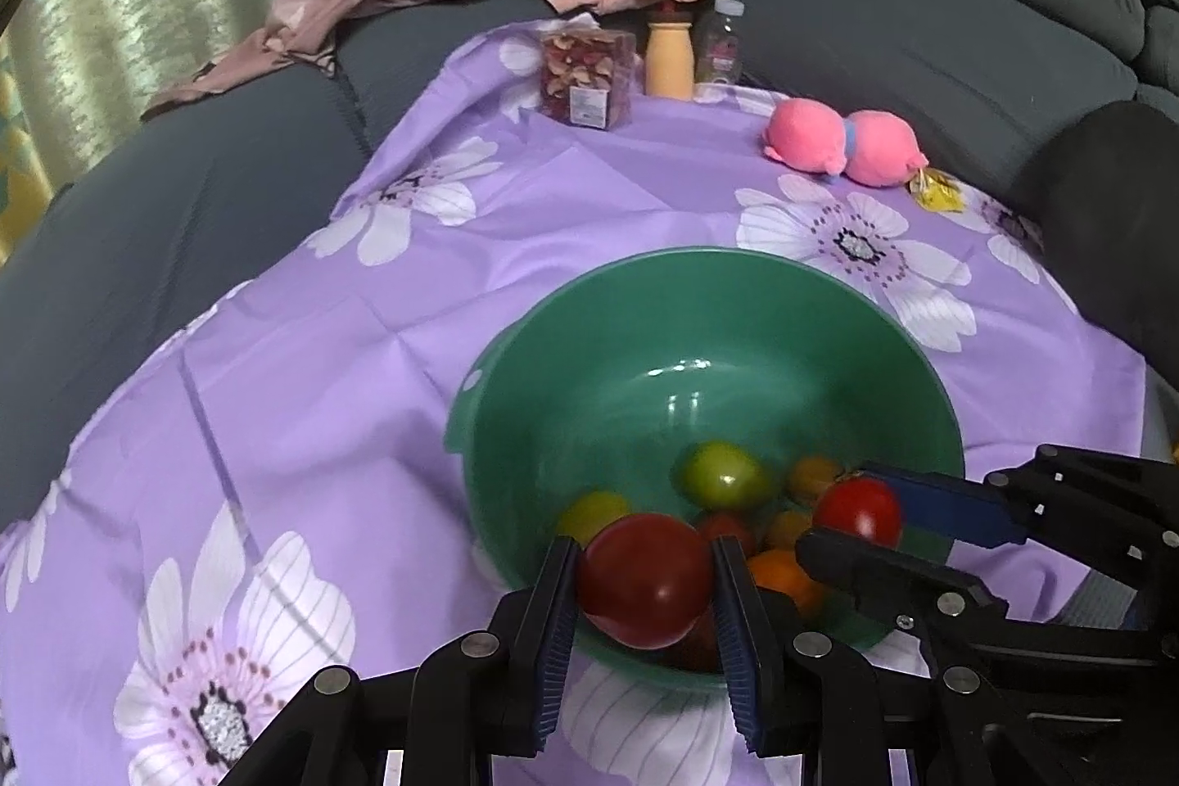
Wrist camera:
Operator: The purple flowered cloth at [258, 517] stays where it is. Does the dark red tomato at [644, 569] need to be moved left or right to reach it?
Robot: Left
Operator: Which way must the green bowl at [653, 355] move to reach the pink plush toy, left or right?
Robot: Right
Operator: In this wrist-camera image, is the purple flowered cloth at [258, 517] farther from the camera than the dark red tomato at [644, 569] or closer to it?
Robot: Farther
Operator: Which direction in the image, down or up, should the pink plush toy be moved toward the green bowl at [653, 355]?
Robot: Down
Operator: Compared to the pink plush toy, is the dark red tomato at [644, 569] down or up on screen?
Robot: Down
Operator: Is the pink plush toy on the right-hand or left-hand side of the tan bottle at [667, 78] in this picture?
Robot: Right
